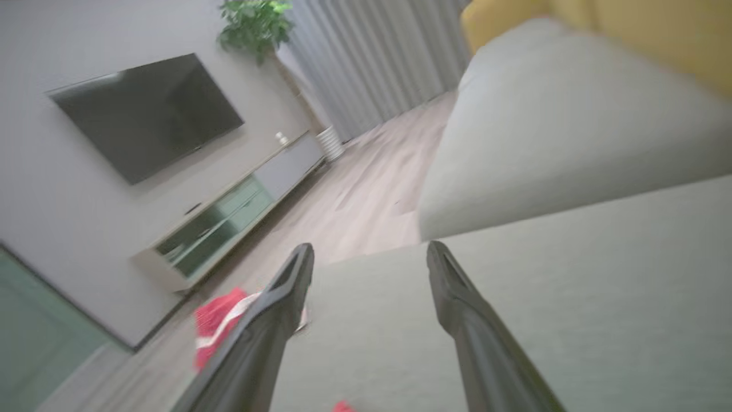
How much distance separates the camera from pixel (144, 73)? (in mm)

2134 millimetres.

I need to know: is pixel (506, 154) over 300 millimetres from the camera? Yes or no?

Yes.

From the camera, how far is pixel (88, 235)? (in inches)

68.4 inches.

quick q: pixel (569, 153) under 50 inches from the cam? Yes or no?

Yes.

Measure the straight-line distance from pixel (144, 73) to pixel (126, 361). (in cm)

212.3 centimetres.

